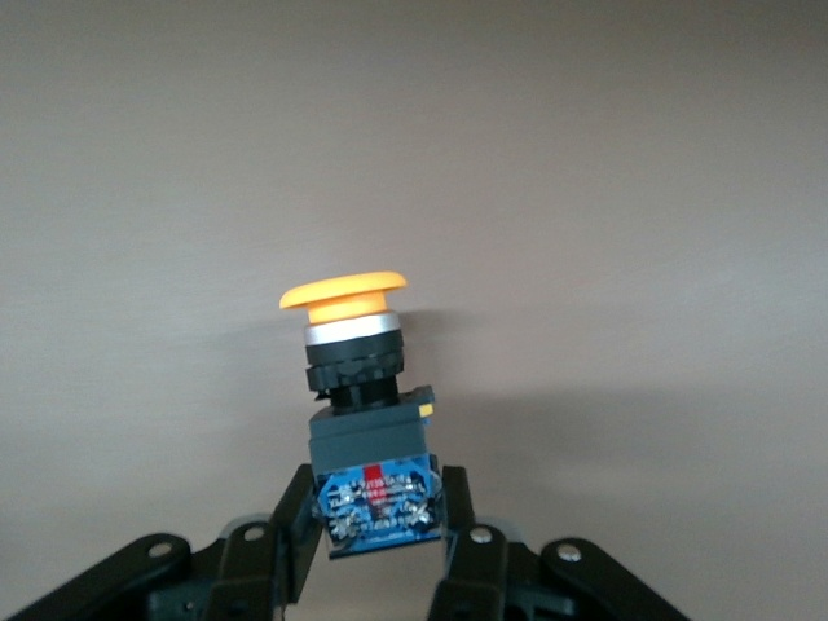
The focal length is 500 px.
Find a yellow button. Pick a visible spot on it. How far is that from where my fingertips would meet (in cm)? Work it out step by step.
Where the fingertips would meet: at (384, 494), depth ~ 16.4 cm
Yellow button: at (352, 296), depth ~ 14.3 cm
Forward = object depth - fingertip depth = 14.3 - 16.4 = -2.1 cm
Right of the fingertips ~ -0.8 cm
Down from the fingertips ~ -6.4 cm
Straight-line distance = sqrt(forward**2 + right**2 + down**2) = sqrt((-2.1)**2 + (-0.8)**2 + (-6.4)**2) = 6.8 cm
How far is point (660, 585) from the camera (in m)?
0.209
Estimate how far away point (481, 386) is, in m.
0.215
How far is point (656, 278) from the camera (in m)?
0.224
